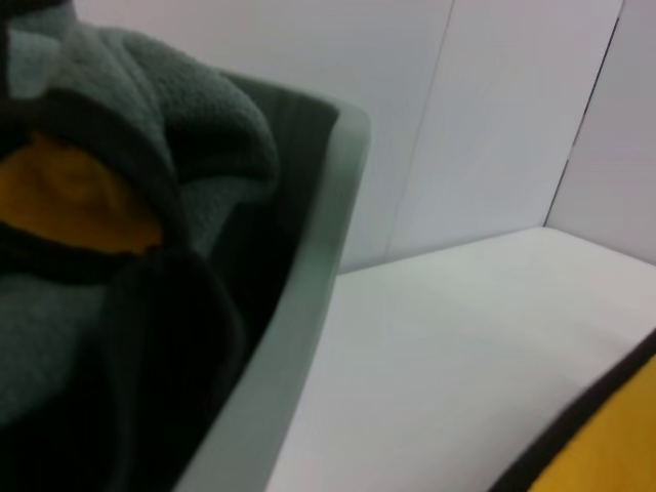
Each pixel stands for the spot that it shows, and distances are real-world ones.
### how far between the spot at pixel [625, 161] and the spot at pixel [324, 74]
around 503 mm

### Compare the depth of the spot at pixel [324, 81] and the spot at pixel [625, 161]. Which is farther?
the spot at pixel [625, 161]

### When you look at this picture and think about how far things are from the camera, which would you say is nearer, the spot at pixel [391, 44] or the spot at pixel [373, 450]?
the spot at pixel [373, 450]

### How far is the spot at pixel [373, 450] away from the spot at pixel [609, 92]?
around 620 mm

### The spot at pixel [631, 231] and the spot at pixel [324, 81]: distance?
around 526 mm

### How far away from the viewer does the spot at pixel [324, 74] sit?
around 447 mm

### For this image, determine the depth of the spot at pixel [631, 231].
around 791 mm

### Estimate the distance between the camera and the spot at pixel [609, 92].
around 777 mm

